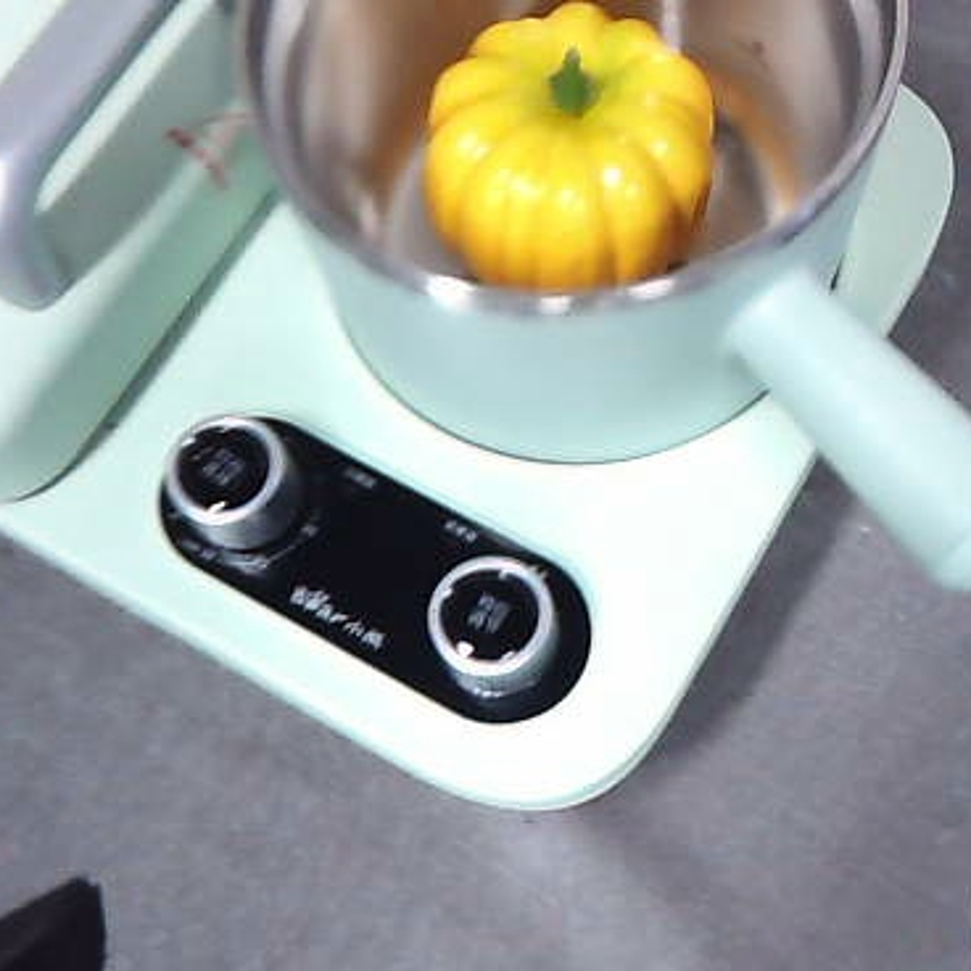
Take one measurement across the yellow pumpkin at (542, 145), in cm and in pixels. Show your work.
Real size ≈ 7.4 cm
Opposite edges: (429, 140), (711, 153)
Size in the image = √((711 − 429)² + (153 − 140)²) = 282 px
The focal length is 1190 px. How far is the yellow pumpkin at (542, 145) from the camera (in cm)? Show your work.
Depth = focal length × real size / size in the image = 1190 × 7.4 / 282 = 31.2 cm
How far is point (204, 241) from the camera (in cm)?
35.4
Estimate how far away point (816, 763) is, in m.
0.36
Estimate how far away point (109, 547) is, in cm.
34.0
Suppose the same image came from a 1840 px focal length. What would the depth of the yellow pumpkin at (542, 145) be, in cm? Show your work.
Depth = focal length × real size / size in the image = 1840 × 7.4 / 282 = 48.3 cm
